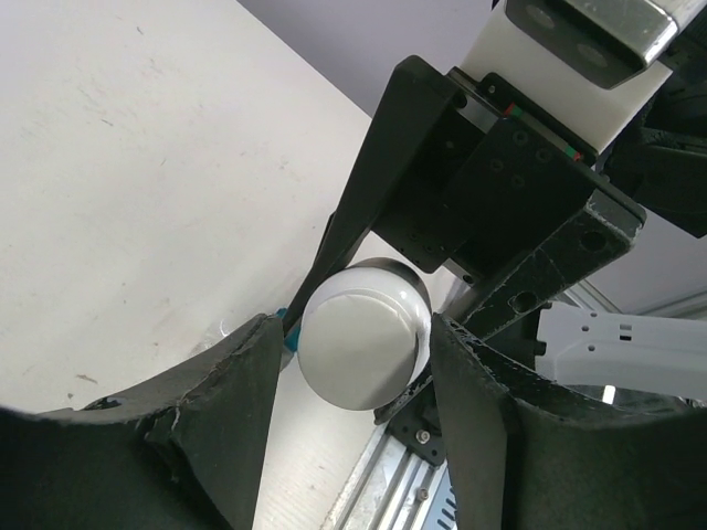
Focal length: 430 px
<question>What distance is point (517, 327) from the camera at?
A. 14.8 in
B. 22.7 in
C. 34.9 in</question>
<answer>A.</answer>
<question>How far into the scene is point (18, 241), counting from the camera?
A. 7.1 in
B. 14.4 in
C. 3.5 in
D. 29.2 in</question>
<answer>B.</answer>
<question>Point (151, 222) or point (236, 32), which one's closer?
A. point (236, 32)
B. point (151, 222)</question>
<answer>B.</answer>
<question>what is distance of point (42, 40) to the camera
A. 127.7 in
B. 66.3 in
C. 17.9 in
D. 34.4 in</question>
<answer>C.</answer>
<question>Hey, which is nearer the camera, point (512, 189) or point (130, 81)?
A. point (130, 81)
B. point (512, 189)</question>
<answer>B.</answer>
